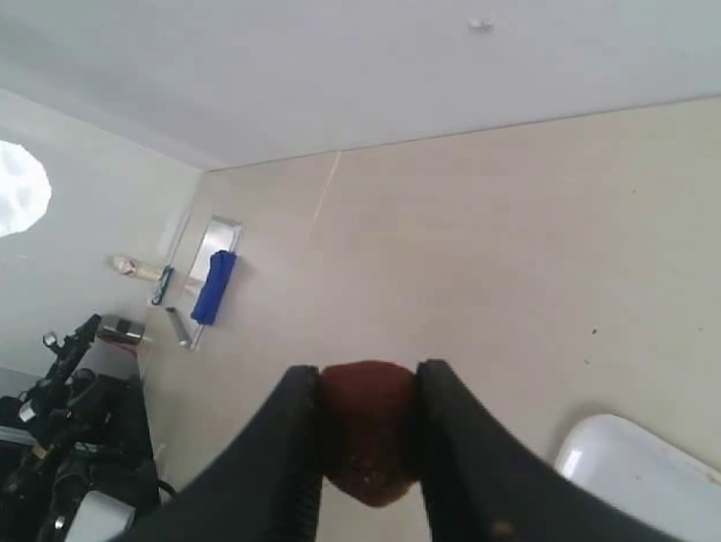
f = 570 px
**Question:** Range to the point at (197,337)?
**Answer:** Around 1.27 metres.

**Question:** Is the point at (155,315) less than 3.6 metres away from where the picture was taken? Yes or no?
**Answer:** Yes.

**Question:** From the camera's viewpoint, is the point at (35,94) closer in than the point at (377,356)? Yes or no?
**Answer:** No.

**Question:** Tell me which of the point at (337,403) and the point at (330,141) is more distant from the lens.
**Answer:** The point at (330,141).

**Question:** How far is the point at (337,403) located from the point at (377,356)?
**Answer:** Around 0.48 metres.

**Question:** Camera distance of the point at (82,137)?
**Answer:** Around 1.81 metres.

**Question:** Quick check: how far is the point at (35,94) from the point at (82,137)?
**Answer:** Around 0.18 metres.

